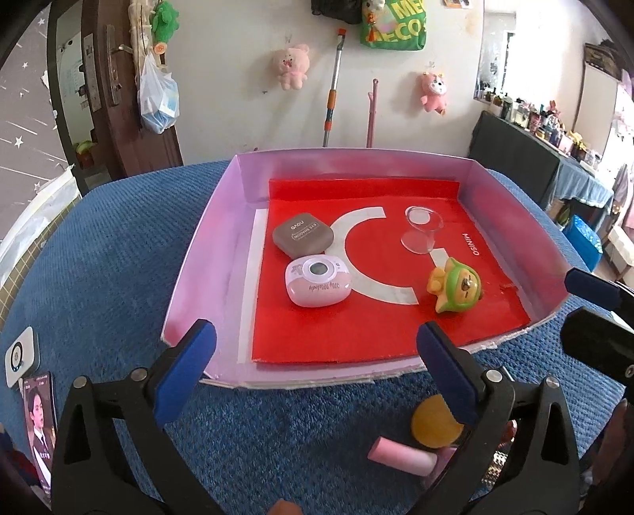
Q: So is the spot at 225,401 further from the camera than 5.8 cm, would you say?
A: Yes.
